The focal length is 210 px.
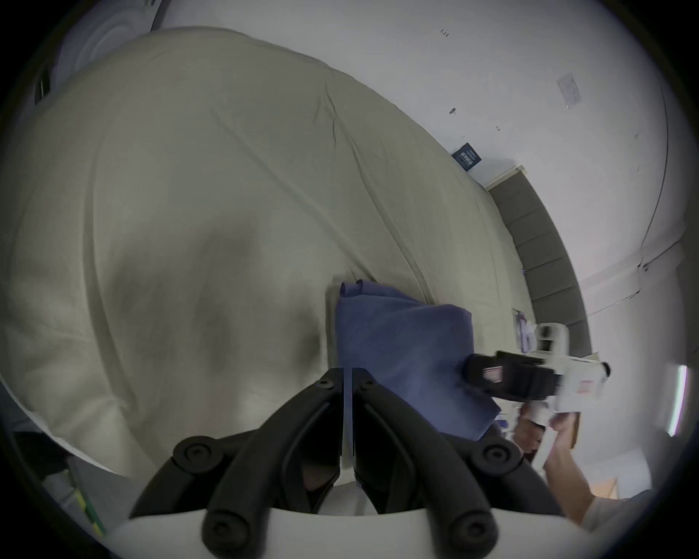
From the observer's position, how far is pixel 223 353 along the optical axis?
0.108 metres

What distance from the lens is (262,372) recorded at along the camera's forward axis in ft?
0.388

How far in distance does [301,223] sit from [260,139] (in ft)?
0.380

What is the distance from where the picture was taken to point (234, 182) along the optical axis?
0.479 feet

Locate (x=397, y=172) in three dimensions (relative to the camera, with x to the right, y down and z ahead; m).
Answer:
(0.082, -0.186, 0.320)

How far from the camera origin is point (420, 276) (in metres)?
0.249

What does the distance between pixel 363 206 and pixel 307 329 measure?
15.4 centimetres

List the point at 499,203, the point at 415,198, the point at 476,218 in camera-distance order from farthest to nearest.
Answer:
the point at 499,203
the point at 476,218
the point at 415,198

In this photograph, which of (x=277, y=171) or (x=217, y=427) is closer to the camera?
(x=217, y=427)

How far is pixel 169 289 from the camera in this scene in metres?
0.097

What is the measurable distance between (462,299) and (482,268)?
0.195 meters

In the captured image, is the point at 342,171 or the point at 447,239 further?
the point at 447,239

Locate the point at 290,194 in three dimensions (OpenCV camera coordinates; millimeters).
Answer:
(-55, -78, 175)

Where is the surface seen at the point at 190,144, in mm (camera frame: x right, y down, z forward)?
(-149, -127, 127)

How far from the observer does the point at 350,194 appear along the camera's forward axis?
8.78 inches

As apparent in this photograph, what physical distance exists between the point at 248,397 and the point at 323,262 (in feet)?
0.390

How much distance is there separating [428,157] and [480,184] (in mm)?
893

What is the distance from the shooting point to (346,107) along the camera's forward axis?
0.328m

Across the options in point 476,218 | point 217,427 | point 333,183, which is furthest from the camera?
point 476,218

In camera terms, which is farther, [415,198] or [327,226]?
[415,198]

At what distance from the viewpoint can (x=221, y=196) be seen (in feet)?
0.445

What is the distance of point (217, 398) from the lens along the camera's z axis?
96 millimetres

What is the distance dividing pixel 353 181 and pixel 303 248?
0.126m
